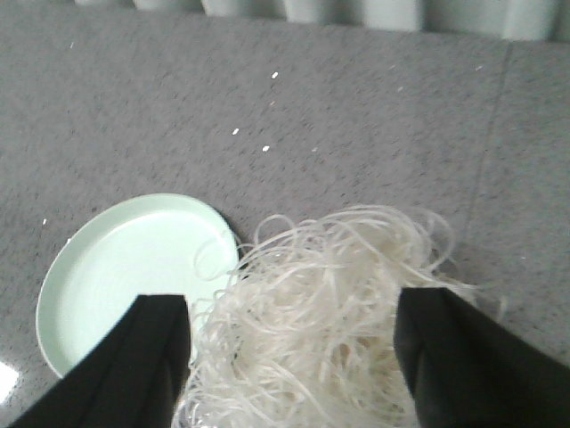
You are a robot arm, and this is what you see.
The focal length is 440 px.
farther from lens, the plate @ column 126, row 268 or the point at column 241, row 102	The point at column 241, row 102
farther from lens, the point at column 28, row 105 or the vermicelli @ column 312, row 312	The point at column 28, row 105
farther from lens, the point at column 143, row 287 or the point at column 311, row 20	The point at column 311, row 20
